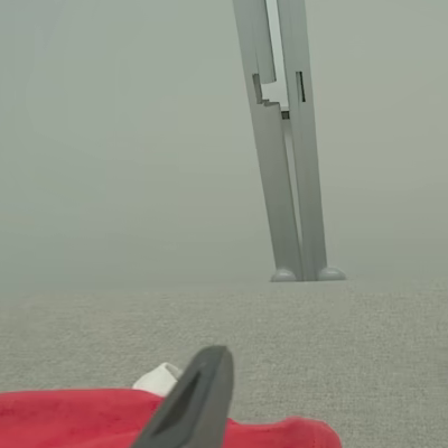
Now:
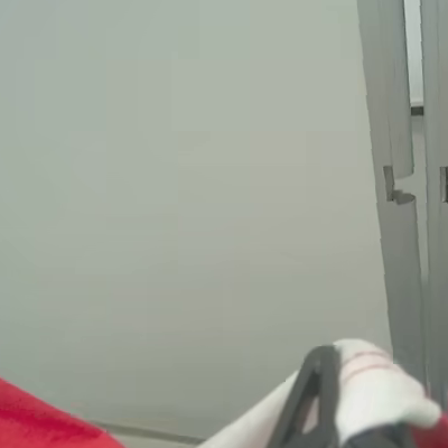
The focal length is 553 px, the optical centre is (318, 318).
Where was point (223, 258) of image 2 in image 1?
[121, 170]
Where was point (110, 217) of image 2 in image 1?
[13, 141]
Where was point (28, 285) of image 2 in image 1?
out of view
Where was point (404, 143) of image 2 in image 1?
[267, 55]
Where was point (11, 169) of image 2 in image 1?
out of view
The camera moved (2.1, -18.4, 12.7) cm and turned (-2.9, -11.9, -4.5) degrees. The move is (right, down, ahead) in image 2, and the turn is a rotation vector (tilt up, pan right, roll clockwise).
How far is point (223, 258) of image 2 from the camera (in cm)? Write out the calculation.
Match in image 1: (121, 170)
Lens distortion: small
With the camera's turn undone = (121, 170) rotated by (2.9, 11.9, 4.5) degrees = (254, 137)
Parallax in y = 137 − 258 = -121 px
Pixels from centre = 137 − 318 = -181 px
Depth = (focal length × move down − pixels from centre × move ahead) ÷ parallax = (553 × (-18.4) − (-181) × 12.7) ÷ (-121) = (-10175.2 − (-2298.7)) ÷ (-121) = -7876.5 ÷ (-121) = 65.1 cm
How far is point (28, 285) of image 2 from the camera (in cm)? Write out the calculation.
Match in image 1: out of view, so can't triangulate
Estimated depth ≈ 78.2 cm
